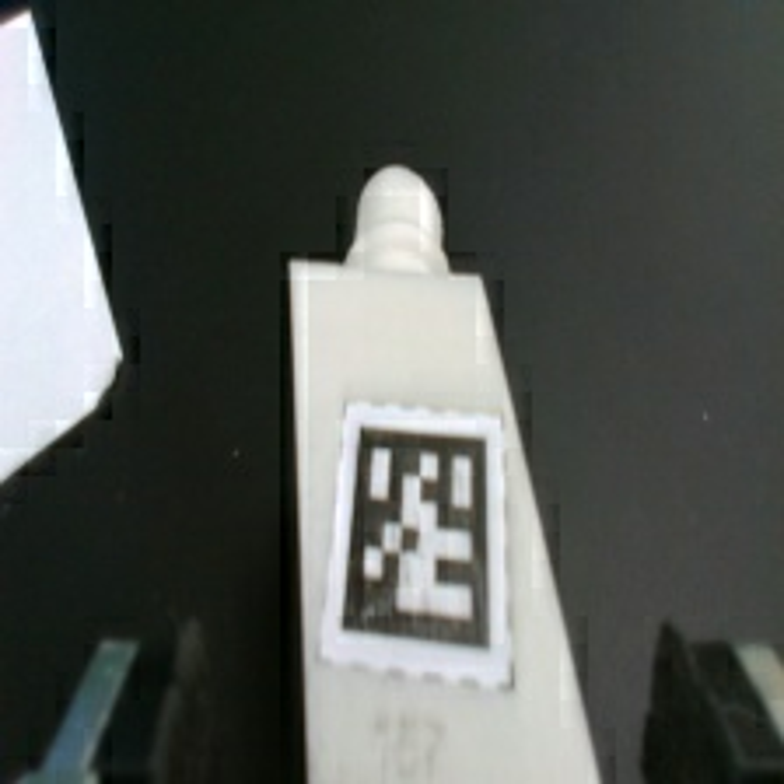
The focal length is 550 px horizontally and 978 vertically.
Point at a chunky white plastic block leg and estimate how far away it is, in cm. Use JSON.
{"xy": [435, 649], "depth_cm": 7.3}
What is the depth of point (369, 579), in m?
0.08
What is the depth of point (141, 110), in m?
0.18
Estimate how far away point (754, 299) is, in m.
0.14
